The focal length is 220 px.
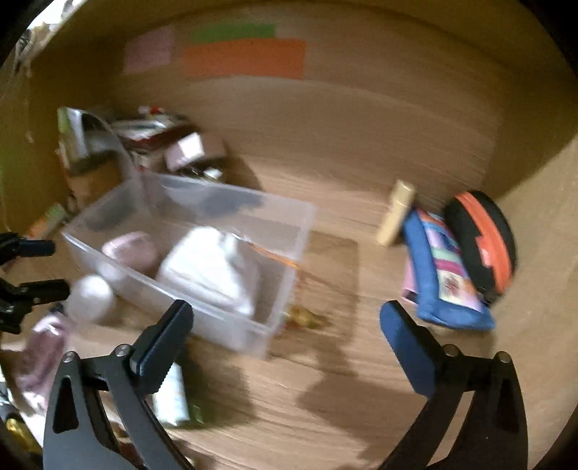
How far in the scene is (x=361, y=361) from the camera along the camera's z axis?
18.2 cm

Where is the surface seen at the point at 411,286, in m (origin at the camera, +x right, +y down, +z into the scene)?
(0.150, 0.053, 0.231)

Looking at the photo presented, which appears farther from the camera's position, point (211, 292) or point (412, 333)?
point (211, 292)

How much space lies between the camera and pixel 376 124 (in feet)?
0.860

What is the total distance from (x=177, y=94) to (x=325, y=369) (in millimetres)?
455

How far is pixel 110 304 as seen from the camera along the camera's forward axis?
0.172 metres

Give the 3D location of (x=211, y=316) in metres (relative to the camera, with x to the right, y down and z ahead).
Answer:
(-0.055, 0.056, 0.155)

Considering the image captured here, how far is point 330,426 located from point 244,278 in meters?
0.155

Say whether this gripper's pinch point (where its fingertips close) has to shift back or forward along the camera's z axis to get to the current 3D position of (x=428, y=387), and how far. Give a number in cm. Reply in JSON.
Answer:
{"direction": "back", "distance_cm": 7.7}

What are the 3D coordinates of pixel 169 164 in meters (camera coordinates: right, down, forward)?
(-0.179, -0.120, 0.302)

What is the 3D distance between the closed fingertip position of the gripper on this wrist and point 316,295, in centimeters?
11.9

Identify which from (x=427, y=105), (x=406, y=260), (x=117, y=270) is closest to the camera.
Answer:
(x=117, y=270)

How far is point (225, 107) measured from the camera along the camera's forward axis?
30.2cm

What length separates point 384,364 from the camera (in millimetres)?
179

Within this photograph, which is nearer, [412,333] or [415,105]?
[412,333]

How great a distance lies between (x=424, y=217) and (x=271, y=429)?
0.303 metres

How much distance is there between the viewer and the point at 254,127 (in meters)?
0.313

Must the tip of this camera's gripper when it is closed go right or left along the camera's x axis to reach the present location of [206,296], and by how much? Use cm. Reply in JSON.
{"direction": "left", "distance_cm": 7.0}

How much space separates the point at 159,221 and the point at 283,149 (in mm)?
224

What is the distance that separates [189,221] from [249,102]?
203 mm

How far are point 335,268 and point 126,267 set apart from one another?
0.231 meters

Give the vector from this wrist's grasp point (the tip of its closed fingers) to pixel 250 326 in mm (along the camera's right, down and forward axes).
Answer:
(-23, 18, 7)

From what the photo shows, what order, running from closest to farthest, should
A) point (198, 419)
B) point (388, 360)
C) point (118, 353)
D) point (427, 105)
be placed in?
point (118, 353)
point (198, 419)
point (388, 360)
point (427, 105)

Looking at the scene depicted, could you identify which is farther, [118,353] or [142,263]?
[142,263]

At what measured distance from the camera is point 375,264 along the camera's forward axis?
0.286m

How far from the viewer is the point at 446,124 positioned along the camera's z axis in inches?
8.76

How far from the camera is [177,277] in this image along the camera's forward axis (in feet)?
0.613
